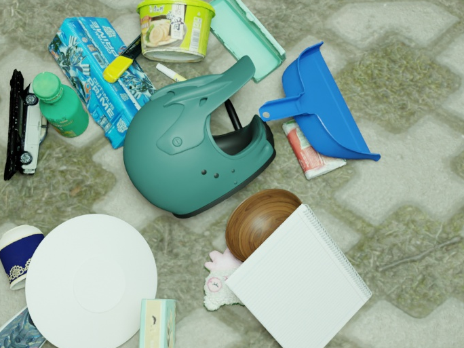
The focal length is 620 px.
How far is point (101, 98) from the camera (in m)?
1.13
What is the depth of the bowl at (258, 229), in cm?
107.4
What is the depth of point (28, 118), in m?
1.10
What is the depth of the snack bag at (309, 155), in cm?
114.0
